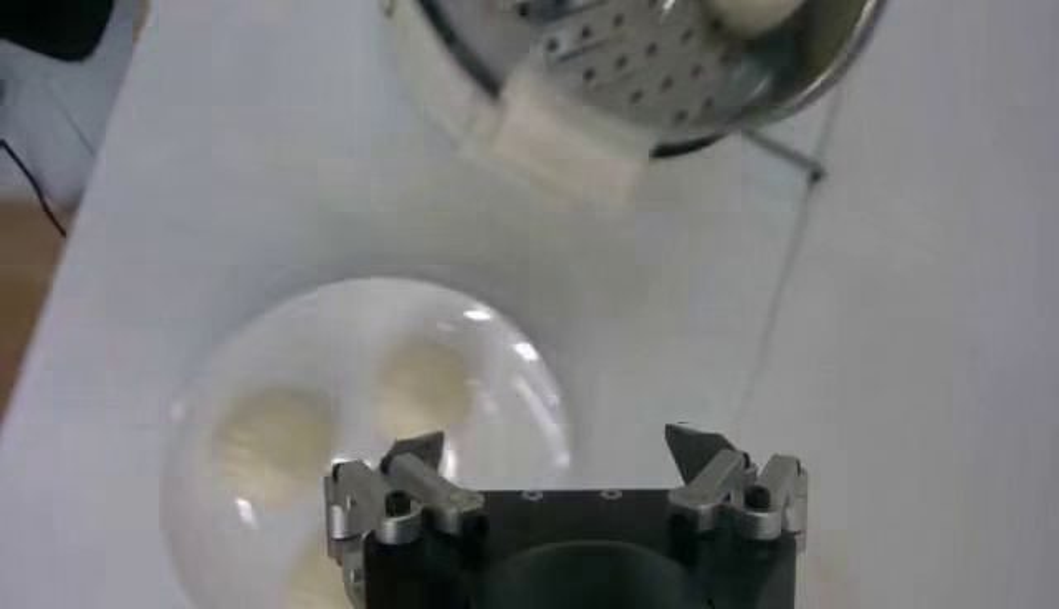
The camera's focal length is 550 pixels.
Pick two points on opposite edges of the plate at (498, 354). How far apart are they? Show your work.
True size ≈ 29.3 cm
Opposite edges: (162, 511), (529, 342)
Apparent size = √((529 - 162)² + (511 - 342)²) = 404 px
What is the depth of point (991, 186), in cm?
66.2
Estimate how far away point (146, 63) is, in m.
0.378
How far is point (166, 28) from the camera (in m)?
0.380
